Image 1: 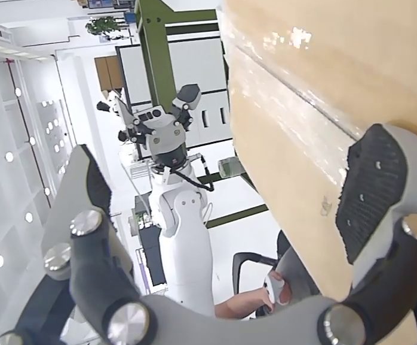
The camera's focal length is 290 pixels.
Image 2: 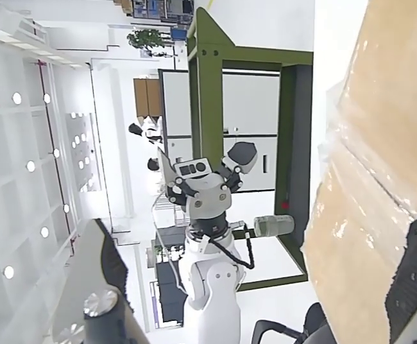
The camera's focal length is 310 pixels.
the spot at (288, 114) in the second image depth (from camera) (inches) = 42.5
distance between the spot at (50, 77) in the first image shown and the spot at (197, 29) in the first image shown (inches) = 244.5
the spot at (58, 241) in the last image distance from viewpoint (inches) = 262.5
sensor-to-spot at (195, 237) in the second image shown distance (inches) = 18.9
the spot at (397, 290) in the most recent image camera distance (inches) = 2.9
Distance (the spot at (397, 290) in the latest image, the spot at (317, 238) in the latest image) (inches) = 4.9
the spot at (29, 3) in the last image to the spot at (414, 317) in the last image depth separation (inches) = 199.8
